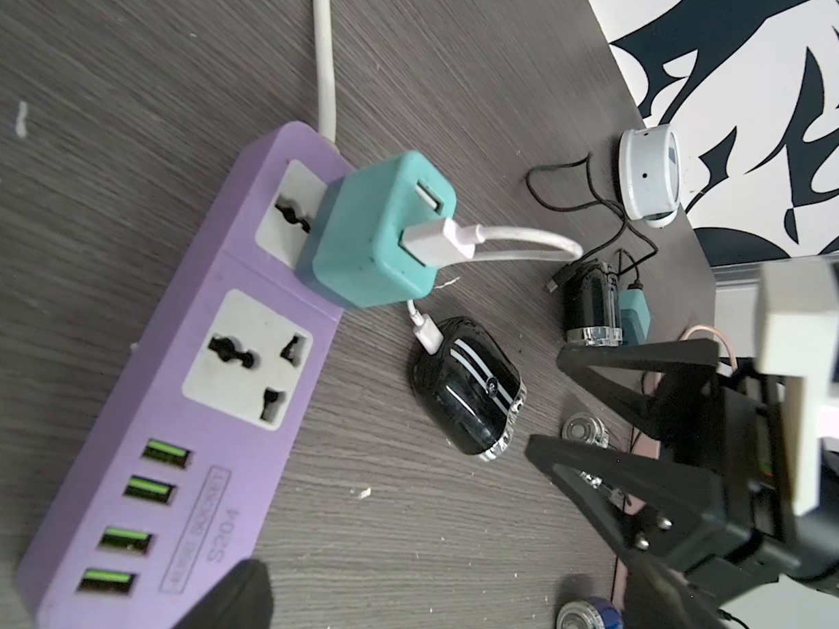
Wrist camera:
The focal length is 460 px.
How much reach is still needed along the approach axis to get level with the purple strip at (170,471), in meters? Roughly 0.033 meters.
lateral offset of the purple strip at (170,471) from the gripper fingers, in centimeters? 7.4 centimeters to the left.
